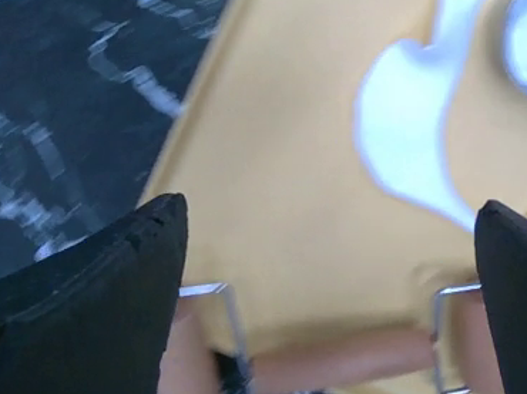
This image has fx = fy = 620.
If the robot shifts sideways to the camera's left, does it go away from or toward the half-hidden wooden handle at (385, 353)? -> away from
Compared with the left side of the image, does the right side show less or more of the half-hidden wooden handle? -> more
